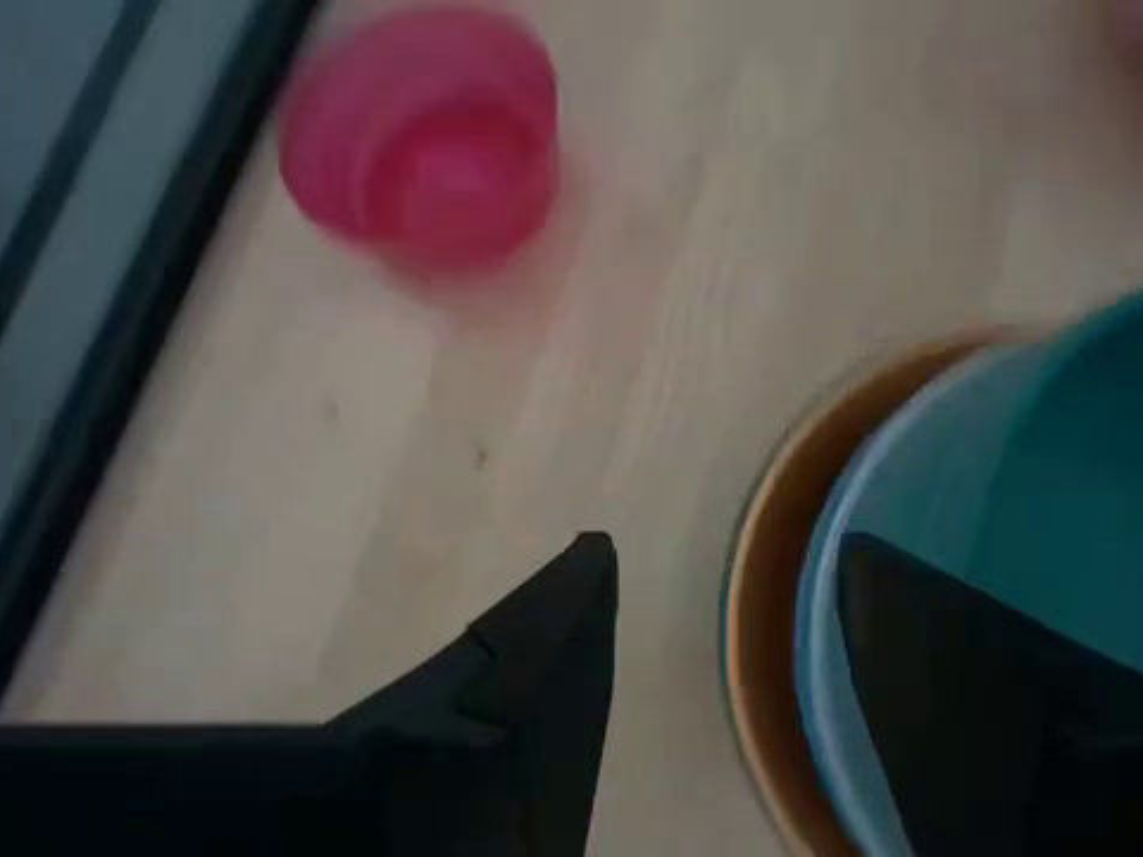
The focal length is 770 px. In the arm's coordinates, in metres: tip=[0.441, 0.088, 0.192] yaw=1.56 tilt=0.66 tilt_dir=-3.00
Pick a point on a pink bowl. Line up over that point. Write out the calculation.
Pink bowl: at (417, 122)
Spot straight below the gripper: (748, 616)
Offset right in the picture ≈ -0.145 m
Offset up in the picture ≈ 0.227 m
Picture right, in the arm's axes = (cos(yaw), sin(yaw)) = (cos(1.56), sin(1.56)) = (0.011, 1.000)
Picture up, in the arm's axes = (-sin(yaw), cos(yaw)) = (-1.000, 0.011)
Move = offset right · picture right + offset up · picture up = -0.145 · (0.011, 1.000) + 0.227 · (-1.000, 0.011) = (-0.229, -0.143) m
Target = tip + move = (0.441, 0.088) + (-0.229, -0.143) = (0.212, -0.055) m
Distance to move = √((-0.229)² + (-0.143)²) = 0.270 m
Lined up before the move (within 0.02 m)? 0.270 ≥ 0.02, so no
